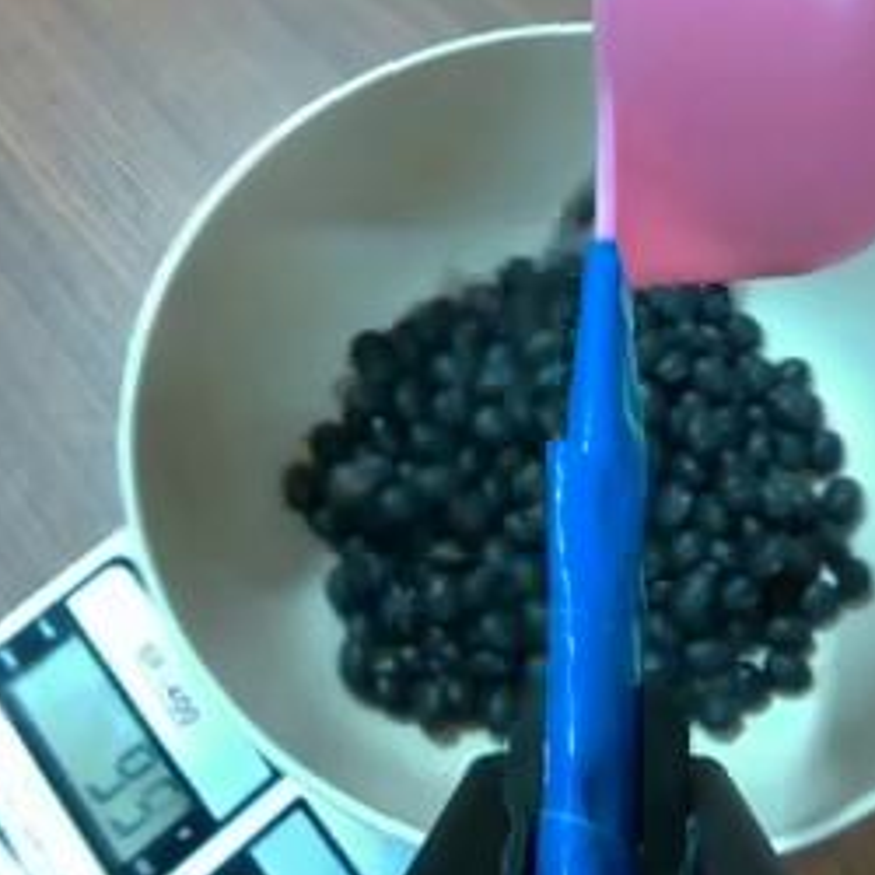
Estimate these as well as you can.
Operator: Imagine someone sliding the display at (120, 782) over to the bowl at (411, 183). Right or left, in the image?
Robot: right
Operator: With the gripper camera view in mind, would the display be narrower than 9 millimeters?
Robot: no
